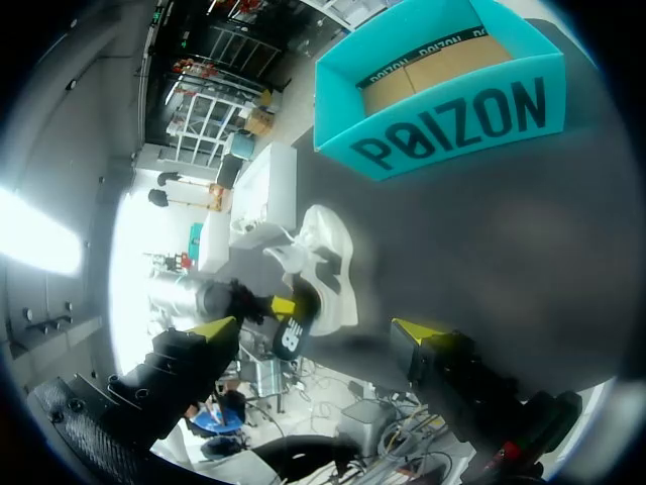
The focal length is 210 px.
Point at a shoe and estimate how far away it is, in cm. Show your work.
Position in the image: (317, 255)
Endpoints: (299, 230), (353, 325)
Size in the image = √((353 − 299)² + (325 − 230)²) = 109 px
True size ≈ 23.1 cm
Distance = focal length × true size / size in the image = 210 × 23.1 / 109 = 44.5 cm
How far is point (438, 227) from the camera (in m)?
0.301
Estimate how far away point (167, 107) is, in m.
3.162
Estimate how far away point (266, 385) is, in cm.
177.6
